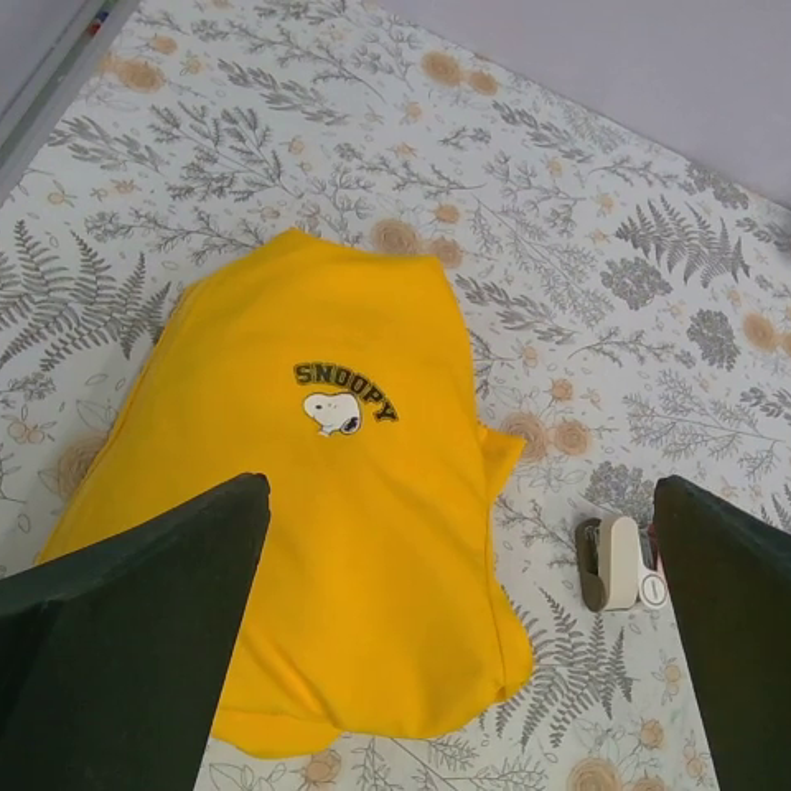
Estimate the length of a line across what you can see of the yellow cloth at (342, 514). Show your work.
Real size: about 28.0 cm
Endpoints: (160, 336), (520, 689)
Size in pixels = sqrt((520 - 160)^2 + (689 - 336)^2) = 504 px
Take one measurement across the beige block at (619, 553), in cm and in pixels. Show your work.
Real size: about 6.2 cm
Endpoints: (618, 518), (623, 610)
Size in pixels = sqrt((623 - 618)^2 + (610 - 518)^2) = 92 px
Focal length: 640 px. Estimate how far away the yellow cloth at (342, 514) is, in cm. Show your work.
Distance = focal length * real size / size in pixels = 640 * 28.0 / 504 = 35.6 cm
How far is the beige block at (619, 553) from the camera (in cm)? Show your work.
Distance = focal length * real size / size in pixels = 640 * 6.2 / 92 = 43.1 cm
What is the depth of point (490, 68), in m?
0.61
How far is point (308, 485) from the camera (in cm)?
34.4
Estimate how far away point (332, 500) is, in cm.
34.5
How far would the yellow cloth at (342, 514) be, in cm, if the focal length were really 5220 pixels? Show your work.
Distance = focal length * real size / size in pixels = 5220 * 28.0 / 504 = 290.0 cm
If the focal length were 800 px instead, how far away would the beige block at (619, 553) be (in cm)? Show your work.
Distance = focal length * real size / size in pixels = 800 * 6.2 / 92 = 53.9 cm
